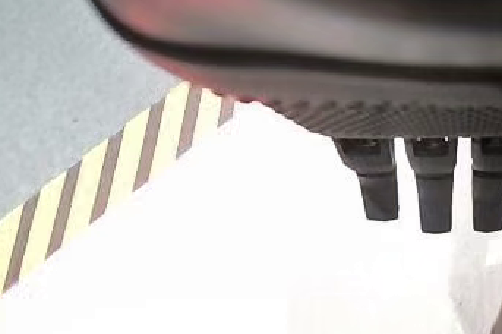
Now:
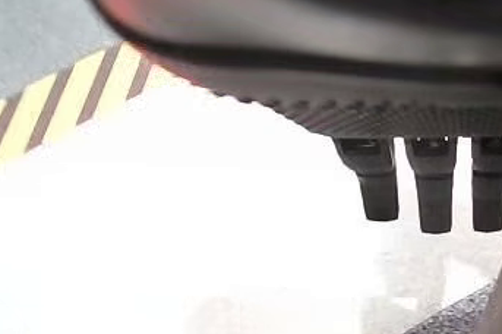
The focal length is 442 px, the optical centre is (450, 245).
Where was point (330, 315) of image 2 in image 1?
[440, 324]
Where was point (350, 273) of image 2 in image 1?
[455, 279]
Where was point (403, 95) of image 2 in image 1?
on the gripper
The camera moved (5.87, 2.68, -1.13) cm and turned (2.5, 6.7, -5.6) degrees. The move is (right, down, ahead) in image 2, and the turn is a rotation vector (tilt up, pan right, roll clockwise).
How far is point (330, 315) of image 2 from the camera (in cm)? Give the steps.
Match in image 1: (440, 324)
Lens distortion: small
With the camera's turn undone = (440, 324) rotated by (-2.5, -6.7, 5.6) degrees = (379, 341)
Disparity in x = 379 - 330 = 49 px
Pixels from centre = 379 - 450 = -71 px
Depth = (focal length * move right - pixels from centre * move ahead) / disparity = (442 * 5.87 - (-71) * (-1.13)) / 49 = (2594.54 - 80.23) / 49 = 2514.31 / 49 = 51.3 cm
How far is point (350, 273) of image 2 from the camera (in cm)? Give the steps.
Match in image 1: (455, 279)
Lens distortion: small
With the camera's turn undone = (455, 279) rotated by (-2.5, -6.7, 5.6) degrees = (399, 297)
Disparity in x = 399 - 350 = 49 px
Pixels from centre = 399 - 450 = -51 px
Depth = (focal length * move right - pixels from centre * move ahead) / disparity = (442 * 5.87 - (-51) * (-1.13)) / 49 = (2594.54 - 57.63) / 49 = 2536.91 / 49 = 51.8 cm
